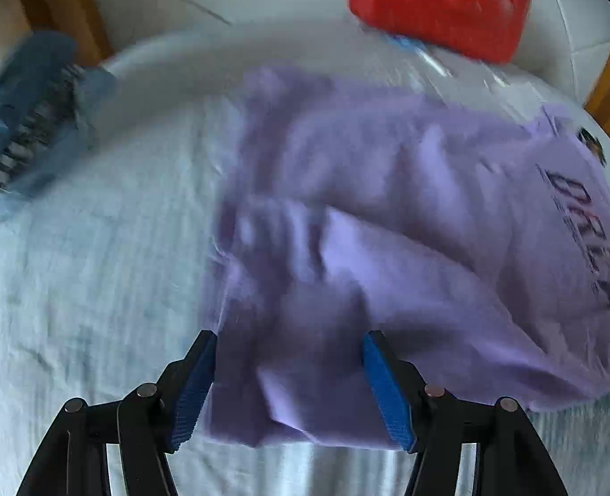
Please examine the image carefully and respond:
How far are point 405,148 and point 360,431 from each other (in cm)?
19.8

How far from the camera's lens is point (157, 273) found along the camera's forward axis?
0.150m

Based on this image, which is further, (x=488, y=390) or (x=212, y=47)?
(x=212, y=47)

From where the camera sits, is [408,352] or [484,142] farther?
[484,142]

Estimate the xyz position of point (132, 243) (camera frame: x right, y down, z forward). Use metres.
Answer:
(-0.117, -0.004, 0.160)

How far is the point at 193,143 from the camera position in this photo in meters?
0.203

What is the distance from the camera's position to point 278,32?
1.129 ft

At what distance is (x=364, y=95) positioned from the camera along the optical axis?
238 mm

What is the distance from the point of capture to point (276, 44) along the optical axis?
31.5cm

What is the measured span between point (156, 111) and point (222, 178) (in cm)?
15.1

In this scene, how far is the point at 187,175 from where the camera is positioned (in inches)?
7.33

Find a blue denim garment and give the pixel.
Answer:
[10,130]

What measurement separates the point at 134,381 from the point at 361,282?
13.9 cm

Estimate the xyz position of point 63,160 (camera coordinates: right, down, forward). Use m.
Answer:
(-0.285, -0.109, 0.217)

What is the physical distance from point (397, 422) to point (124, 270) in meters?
0.173

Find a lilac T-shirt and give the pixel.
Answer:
[420, 220]

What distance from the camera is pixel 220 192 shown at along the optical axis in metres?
0.177

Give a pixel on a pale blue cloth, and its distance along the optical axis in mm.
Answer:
(85, 287), 145 mm

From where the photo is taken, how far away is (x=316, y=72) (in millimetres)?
265

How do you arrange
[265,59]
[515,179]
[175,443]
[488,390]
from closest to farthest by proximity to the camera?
[175,443], [488,390], [515,179], [265,59]
